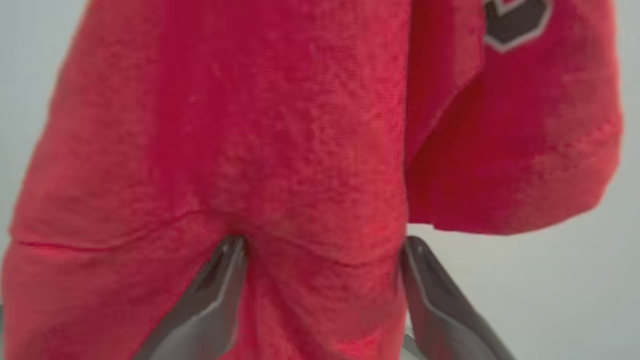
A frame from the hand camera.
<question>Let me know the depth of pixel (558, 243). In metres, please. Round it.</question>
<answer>0.55</answer>
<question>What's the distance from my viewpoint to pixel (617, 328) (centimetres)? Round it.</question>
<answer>53</answer>
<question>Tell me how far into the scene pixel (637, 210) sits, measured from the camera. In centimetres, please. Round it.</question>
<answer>49</answer>
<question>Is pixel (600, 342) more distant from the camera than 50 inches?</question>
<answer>no</answer>
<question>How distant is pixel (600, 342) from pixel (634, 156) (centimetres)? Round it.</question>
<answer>28</answer>
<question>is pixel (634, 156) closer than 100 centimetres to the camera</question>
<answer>yes</answer>
